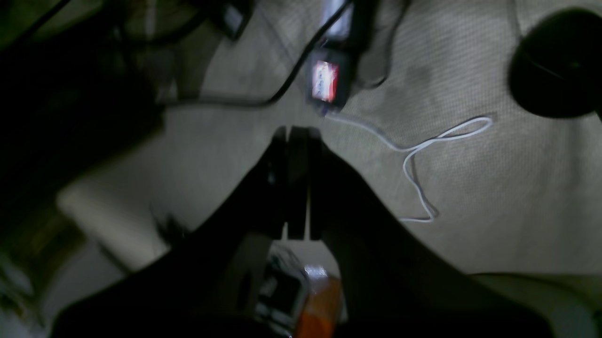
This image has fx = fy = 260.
Question: Need the farther of the point at x=481, y=133 and the point at x=470, y=225 from the camera. Reply in plain English.
Answer: Of the point at x=481, y=133 and the point at x=470, y=225, the one sitting further away is the point at x=470, y=225.

Question: For this image, determine the depth of the point at x=486, y=213. Answer in centimetres. Reply in plain English.
Answer: The range from the camera to the point at x=486, y=213 is 71.6 cm.

Question: which one closer to camera, the point at x=598, y=255 or the point at x=404, y=15? Reply in plain English.
Answer: Of the point at x=598, y=255 and the point at x=404, y=15, nearest the camera position is the point at x=404, y=15.

Question: How far is the point at x=511, y=19 from me, looking through this camera? Answer in centimetres. Reply in plain English.
Answer: The range from the camera to the point at x=511, y=19 is 45.2 cm.

Question: What's the distance from my viewpoint to the point at x=444, y=140? Answer in centimetres. Reply in plain English.
Answer: The distance between the camera and the point at x=444, y=140 comes out to 63.4 cm.

Question: Not the pixel distance, the real one: how far is the point at x=404, y=15 from the point at x=598, y=255? Answer in centimetres. Reply in plain English.
Answer: The distance of the point at x=404, y=15 from the point at x=598, y=255 is about 80.2 cm.

Question: Please determine how far apart the point at x=481, y=133 and the point at x=486, y=213 are. Answer in centimetres. Reply in plain English.
Answer: The distance from the point at x=481, y=133 to the point at x=486, y=213 is 26.0 cm.

